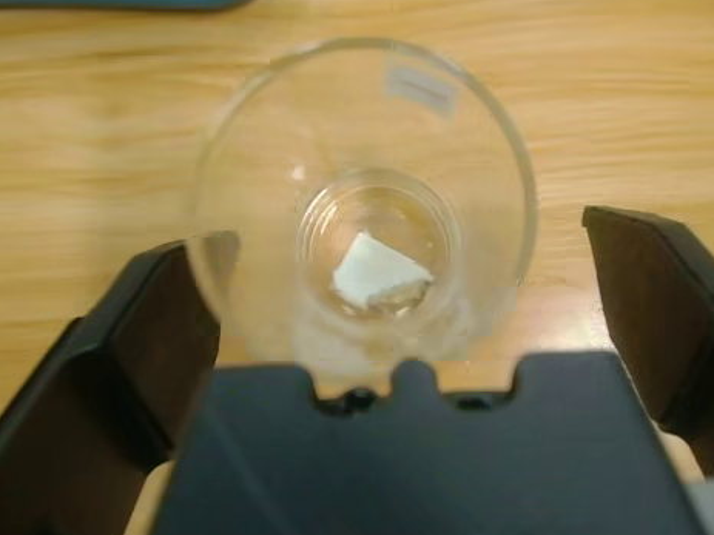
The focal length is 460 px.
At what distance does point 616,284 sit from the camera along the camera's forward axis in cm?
9.9

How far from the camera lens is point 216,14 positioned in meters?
0.190

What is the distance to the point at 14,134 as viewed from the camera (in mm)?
191

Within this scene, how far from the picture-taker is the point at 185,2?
185mm

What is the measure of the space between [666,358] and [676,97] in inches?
5.69

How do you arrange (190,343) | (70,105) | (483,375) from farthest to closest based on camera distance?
1. (70,105)
2. (483,375)
3. (190,343)

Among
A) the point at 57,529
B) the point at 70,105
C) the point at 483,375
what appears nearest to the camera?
the point at 57,529

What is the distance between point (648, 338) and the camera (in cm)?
8.6

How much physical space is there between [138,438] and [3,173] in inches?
6.16

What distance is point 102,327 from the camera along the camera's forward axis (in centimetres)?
8.0

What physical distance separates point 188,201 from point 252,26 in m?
0.075

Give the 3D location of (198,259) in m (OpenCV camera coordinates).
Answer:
(-0.036, -0.002, 0.108)

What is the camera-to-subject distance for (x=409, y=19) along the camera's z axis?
0.184 m

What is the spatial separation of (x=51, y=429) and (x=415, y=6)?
7.28 inches

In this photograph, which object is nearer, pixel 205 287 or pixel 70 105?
pixel 205 287

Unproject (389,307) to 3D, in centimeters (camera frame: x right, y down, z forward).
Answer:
(1.2, 1.4, 16.2)

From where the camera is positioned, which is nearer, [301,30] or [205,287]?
[205,287]

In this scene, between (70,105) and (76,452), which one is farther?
(70,105)

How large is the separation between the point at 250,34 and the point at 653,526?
0.202 meters

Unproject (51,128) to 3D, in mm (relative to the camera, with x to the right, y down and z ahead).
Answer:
(-118, -54, 190)

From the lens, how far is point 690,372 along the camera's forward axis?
2.88 inches

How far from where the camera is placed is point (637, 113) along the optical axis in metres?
0.173

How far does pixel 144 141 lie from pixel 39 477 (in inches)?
5.84
